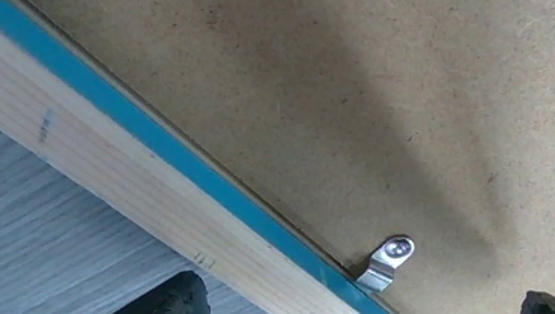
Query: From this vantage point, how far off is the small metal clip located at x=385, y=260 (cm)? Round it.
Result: About 15 cm.
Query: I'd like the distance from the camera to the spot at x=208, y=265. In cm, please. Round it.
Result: About 14 cm.
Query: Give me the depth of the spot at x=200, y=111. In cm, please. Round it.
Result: About 13 cm.
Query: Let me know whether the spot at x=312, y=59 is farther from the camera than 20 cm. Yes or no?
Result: No.
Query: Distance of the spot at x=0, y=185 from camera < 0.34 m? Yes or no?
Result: Yes.
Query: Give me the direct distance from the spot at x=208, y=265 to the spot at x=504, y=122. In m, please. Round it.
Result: About 0.07 m.
